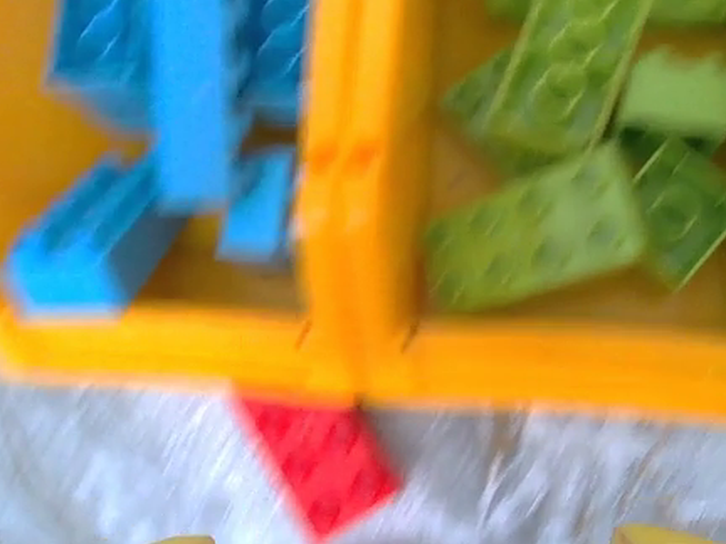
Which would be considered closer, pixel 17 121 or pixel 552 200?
pixel 552 200

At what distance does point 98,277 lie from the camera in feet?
0.622

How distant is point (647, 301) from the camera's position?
205 mm

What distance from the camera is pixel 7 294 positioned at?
0.204 meters

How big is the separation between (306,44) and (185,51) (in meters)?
0.036

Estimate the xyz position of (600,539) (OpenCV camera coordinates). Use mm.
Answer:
(75, 85, 198)

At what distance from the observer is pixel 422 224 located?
8.17 inches

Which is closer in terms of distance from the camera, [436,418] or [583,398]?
[583,398]

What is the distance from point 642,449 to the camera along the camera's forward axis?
0.201 meters

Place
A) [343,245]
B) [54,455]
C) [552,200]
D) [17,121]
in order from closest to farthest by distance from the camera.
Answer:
[343,245] < [552,200] < [17,121] < [54,455]

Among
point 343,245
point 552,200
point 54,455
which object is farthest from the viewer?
point 54,455

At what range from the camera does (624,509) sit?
0.198 metres

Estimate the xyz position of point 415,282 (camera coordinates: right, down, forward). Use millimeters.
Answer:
(16, 3, 194)

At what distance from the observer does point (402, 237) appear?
0.582 feet

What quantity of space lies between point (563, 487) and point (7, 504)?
0.651 feet

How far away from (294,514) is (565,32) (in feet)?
0.578

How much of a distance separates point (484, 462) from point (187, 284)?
0.397 feet

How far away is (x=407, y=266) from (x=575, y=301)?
63 millimetres

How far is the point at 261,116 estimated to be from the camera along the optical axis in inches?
8.77

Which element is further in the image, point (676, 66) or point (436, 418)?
point (436, 418)

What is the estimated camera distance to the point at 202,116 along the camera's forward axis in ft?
0.632

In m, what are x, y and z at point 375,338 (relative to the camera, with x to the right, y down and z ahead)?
(0.003, 0.017, 0.170)
